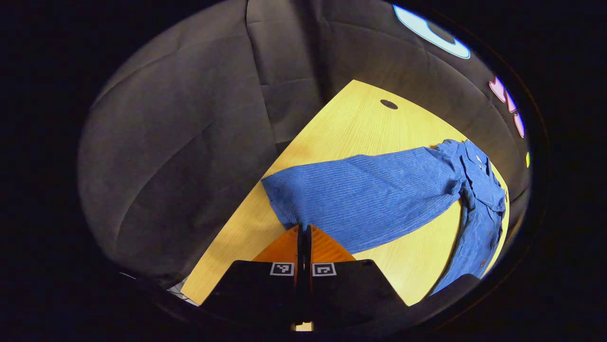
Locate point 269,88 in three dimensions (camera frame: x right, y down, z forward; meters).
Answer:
(-0.136, -0.383, 0.495)

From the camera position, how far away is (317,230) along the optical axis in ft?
0.42

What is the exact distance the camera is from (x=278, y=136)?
69.8 centimetres

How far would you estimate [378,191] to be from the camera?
7.42 inches

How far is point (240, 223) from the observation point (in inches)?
6.41

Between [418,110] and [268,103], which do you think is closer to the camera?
[418,110]

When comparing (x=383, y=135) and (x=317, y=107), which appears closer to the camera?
(x=383, y=135)

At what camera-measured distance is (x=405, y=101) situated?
0.39 m

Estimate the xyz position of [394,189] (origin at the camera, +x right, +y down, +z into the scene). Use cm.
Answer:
(13.0, 2.4, 18.9)

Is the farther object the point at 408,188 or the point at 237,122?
the point at 237,122

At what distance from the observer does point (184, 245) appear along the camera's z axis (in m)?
0.46

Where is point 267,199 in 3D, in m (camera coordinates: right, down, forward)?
(-0.045, 0.035, 0.182)

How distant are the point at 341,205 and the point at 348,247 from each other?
0.06 metres

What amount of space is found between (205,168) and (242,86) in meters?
0.35

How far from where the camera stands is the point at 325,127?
0.27 m

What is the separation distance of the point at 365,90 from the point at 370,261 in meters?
0.52

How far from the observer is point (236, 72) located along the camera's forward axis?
349mm

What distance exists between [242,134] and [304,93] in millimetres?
336

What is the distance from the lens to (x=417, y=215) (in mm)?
162

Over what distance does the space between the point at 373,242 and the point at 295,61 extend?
2.135 ft

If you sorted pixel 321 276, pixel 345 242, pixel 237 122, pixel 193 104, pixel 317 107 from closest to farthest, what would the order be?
1. pixel 321 276
2. pixel 345 242
3. pixel 193 104
4. pixel 237 122
5. pixel 317 107

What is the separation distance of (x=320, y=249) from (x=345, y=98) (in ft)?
1.31

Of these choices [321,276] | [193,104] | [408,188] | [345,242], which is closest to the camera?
[321,276]
